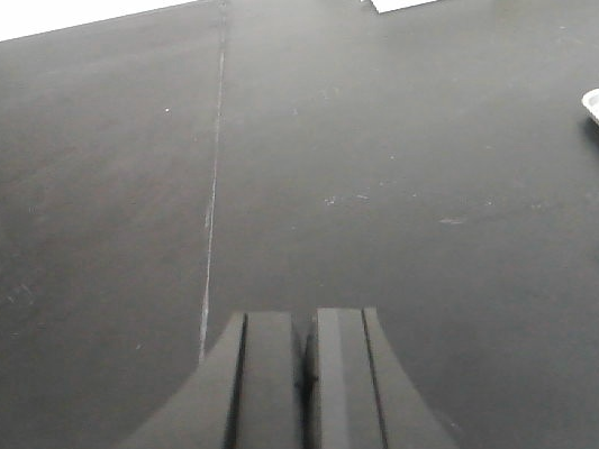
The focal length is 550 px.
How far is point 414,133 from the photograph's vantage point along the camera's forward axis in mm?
408

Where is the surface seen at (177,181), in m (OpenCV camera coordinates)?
(-0.092, -0.033, 0.419)

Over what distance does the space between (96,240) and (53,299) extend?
0.053 metres

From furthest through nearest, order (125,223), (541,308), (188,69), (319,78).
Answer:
1. (188,69)
2. (319,78)
3. (125,223)
4. (541,308)

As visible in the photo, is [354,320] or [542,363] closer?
[354,320]

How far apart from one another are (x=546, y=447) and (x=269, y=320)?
16.5cm

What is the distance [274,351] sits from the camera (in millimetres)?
101

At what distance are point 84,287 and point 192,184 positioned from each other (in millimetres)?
110

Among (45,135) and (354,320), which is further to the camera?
(45,135)

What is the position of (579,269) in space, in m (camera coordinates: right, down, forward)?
(0.142, 0.023, 0.283)

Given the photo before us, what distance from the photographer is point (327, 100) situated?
1.554 feet

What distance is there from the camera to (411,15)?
0.584 m

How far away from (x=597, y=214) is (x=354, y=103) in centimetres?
21.4

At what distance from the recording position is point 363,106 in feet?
1.486

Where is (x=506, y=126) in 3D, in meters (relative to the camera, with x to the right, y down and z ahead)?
(0.147, -0.070, 0.393)

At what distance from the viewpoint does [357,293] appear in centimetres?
29.9

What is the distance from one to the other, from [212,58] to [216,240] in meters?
0.309

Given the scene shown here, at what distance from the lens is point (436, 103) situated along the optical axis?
43.4cm

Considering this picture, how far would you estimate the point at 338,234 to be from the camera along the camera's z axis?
0.339 metres

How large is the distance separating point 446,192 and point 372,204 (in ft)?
0.154

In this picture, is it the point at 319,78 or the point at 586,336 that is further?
the point at 319,78

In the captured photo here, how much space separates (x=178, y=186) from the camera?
0.413 meters

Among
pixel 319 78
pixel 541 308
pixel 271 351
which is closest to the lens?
pixel 271 351
